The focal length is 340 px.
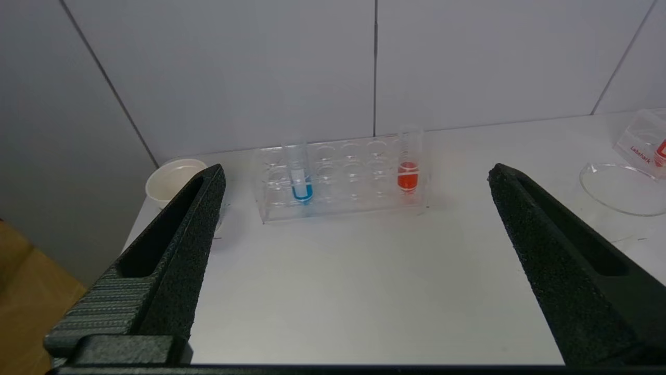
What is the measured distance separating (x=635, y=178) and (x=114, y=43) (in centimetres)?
80.6

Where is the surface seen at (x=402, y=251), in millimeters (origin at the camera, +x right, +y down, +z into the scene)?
(99, 90, 451)

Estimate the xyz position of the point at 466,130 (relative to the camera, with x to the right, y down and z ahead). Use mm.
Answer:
(263, -105, 642)

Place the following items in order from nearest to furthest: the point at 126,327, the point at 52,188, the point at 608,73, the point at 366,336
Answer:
the point at 126,327 → the point at 366,336 → the point at 608,73 → the point at 52,188

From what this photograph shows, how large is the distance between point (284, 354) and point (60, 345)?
0.343 meters

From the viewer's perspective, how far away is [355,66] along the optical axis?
523mm

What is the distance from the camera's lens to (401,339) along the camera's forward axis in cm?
36.7

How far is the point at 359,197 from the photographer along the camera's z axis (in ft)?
1.725

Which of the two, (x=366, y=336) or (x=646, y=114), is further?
(x=646, y=114)

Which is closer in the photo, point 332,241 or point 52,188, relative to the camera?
point 332,241

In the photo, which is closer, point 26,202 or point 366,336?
point 366,336

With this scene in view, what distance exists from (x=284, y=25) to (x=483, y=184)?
38.6 cm

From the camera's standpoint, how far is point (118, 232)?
0.807 metres

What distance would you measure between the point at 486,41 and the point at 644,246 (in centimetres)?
35.0

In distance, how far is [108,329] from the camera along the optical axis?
0.205 ft

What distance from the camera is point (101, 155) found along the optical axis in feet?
2.120

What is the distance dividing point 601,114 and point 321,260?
58.9 cm

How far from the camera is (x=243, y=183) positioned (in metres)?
0.583

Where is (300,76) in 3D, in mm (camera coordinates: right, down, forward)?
(-46, -171, 530)

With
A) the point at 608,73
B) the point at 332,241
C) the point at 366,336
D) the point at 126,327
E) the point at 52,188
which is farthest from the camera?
the point at 52,188

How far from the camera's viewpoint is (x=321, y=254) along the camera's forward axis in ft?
1.506

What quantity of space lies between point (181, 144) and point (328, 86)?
0.291 metres

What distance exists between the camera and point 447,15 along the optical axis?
47.9cm
